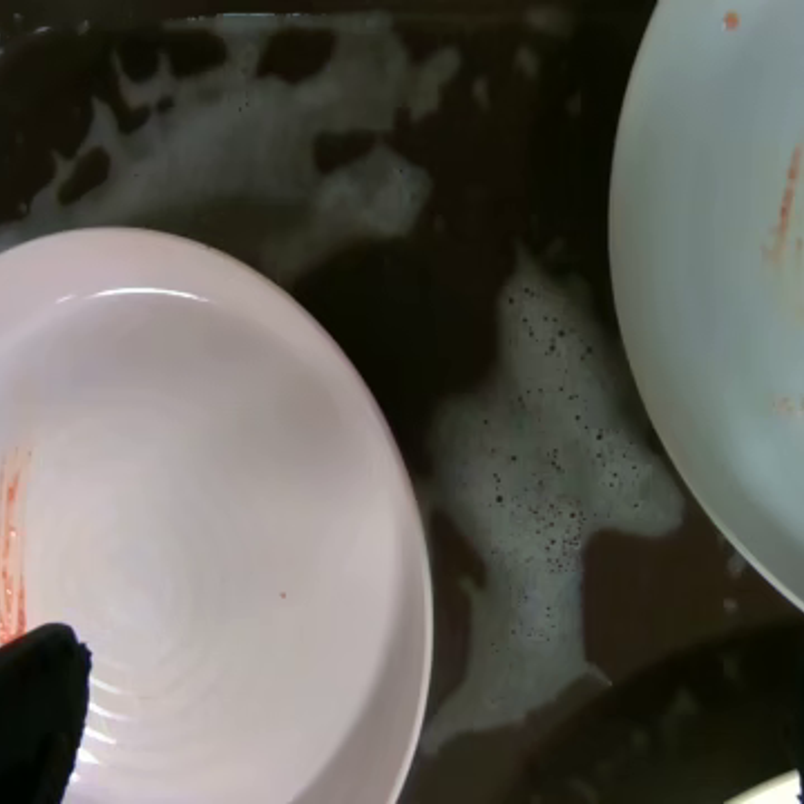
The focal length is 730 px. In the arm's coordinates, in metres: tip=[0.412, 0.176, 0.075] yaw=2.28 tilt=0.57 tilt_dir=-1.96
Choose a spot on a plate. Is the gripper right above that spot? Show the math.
Plate: at (117, 467)
Going straight down, the gripper lands at: (525, 573)
Error right in the picture ≈ -0.115 m
Error up in the picture ≈ 0.022 m
Picture right, in the arm's axes = (cos(yaw), sin(yaw)) = (cos(2.28), sin(2.28)) = (-0.651, 0.759)
Picture up, in the arm's axes = (-sin(yaw), cos(yaw)) = (-0.759, -0.651)
Move = error right × picture right + error up × picture up = -0.115 × (-0.651, 0.759) + 0.022 × (-0.759, -0.651) = (0.058, -0.102) m
Target = tip + move = (0.412, 0.176) + (0.058, -0.102) = (0.470, 0.074) m
Length of the move = √(0.058² + (-0.102)²) = 0.117 m
Lined up (within 0.02 m)? 0.117 ≥ 0.02, so no
